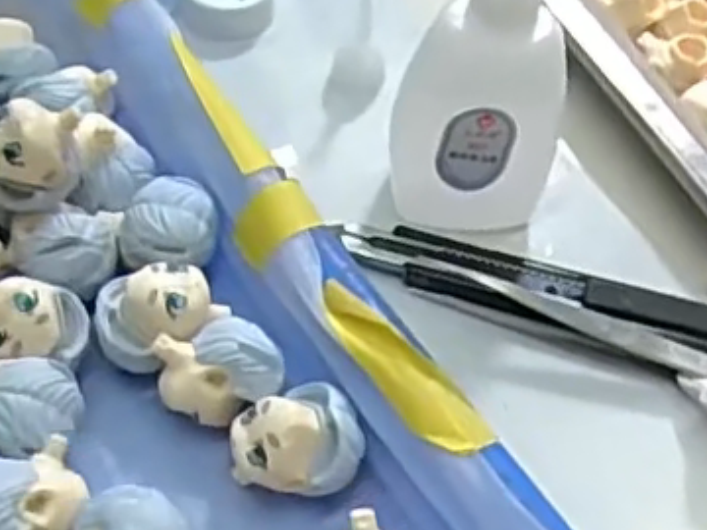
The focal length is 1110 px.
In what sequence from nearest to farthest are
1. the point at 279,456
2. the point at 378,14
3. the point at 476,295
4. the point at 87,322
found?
the point at 279,456 < the point at 87,322 < the point at 476,295 < the point at 378,14

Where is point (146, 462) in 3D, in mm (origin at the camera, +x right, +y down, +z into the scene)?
(-47, 45, 253)

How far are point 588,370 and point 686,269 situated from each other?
4.7cm

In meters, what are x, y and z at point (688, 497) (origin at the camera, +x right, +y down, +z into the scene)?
(0.080, 0.056, 0.266)

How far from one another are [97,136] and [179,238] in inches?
1.40

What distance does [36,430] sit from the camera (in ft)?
0.78

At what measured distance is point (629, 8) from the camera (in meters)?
0.35

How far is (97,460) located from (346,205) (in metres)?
0.10

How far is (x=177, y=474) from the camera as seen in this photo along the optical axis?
25.2 cm

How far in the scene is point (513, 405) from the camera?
0.28 metres

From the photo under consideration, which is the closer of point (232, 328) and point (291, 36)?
point (232, 328)

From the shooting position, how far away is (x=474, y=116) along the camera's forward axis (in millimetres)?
281

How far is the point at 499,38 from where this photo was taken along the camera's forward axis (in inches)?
10.45

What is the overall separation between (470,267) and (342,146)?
0.194ft

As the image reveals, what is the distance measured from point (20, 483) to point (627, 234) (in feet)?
0.58

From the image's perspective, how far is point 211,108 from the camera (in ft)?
0.95

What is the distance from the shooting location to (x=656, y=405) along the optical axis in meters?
0.28

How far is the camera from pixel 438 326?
28.9cm

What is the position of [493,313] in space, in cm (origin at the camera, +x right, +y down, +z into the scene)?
(3.7, 1.3, 29.2)

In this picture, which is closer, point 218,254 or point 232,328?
point 232,328

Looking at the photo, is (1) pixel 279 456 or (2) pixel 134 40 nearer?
(1) pixel 279 456

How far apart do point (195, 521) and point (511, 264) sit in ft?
0.36

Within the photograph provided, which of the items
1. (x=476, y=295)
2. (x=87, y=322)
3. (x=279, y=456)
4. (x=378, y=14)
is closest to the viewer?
(x=279, y=456)
